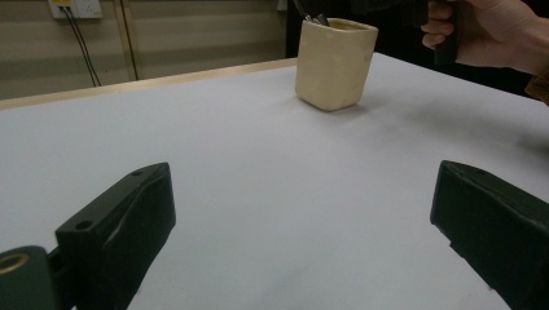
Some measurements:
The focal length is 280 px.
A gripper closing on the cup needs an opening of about 0.097 m.
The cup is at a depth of 0.350 m.
